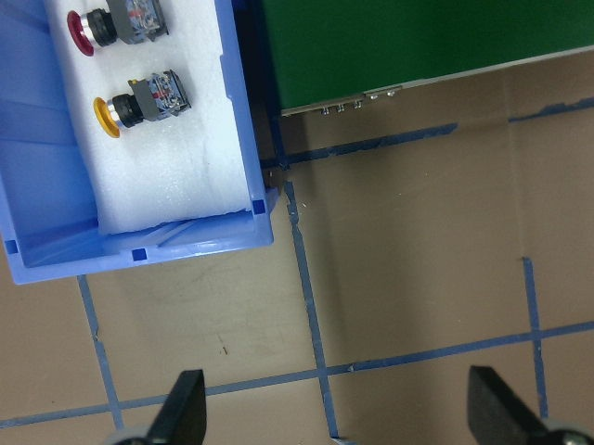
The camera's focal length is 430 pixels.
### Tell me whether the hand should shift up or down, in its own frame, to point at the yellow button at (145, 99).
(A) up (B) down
(A)

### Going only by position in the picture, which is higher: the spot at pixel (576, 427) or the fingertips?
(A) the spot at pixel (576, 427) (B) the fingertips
(B)

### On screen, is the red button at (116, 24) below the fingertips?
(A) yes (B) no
(B)

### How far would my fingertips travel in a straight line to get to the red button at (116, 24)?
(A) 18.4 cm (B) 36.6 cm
(B)

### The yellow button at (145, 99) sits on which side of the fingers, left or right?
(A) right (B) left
(B)

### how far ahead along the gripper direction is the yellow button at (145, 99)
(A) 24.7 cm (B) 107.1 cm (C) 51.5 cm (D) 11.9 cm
(A)

